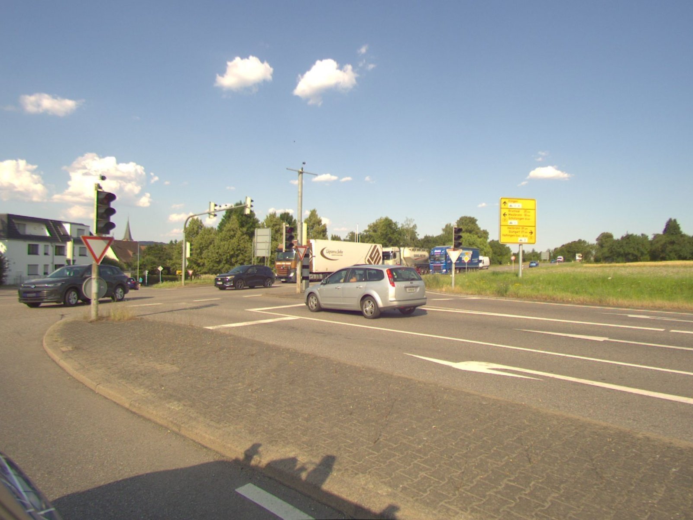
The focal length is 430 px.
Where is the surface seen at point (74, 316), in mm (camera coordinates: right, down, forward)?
(-8771, 1761, 14085)

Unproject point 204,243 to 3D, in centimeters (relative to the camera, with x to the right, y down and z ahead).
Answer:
(-2091, -233, 6391)

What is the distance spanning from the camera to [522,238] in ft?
78.6

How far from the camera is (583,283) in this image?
63.0 ft

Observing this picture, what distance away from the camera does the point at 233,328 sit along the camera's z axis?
35.2 feet

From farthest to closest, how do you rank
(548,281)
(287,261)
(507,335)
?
(287,261), (548,281), (507,335)

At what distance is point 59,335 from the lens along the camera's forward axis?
29.5 feet

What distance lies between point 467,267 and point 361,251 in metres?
25.7

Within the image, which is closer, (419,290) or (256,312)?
(419,290)

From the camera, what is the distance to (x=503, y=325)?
1064cm

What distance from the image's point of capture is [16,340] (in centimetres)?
901

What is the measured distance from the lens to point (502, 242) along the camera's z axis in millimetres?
23751

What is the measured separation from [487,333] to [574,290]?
31.0ft

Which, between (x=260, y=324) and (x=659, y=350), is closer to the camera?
(x=659, y=350)

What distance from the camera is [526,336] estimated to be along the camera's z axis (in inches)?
352

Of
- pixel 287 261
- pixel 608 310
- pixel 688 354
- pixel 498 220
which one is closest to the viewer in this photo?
pixel 688 354

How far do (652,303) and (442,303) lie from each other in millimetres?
6938

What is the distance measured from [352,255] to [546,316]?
1377 inches

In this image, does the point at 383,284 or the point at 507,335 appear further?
the point at 383,284

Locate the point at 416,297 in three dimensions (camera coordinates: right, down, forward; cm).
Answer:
(195, 103, 1206)

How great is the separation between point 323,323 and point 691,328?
8554 millimetres

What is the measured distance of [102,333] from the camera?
935 cm

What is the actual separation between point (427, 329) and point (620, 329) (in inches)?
168
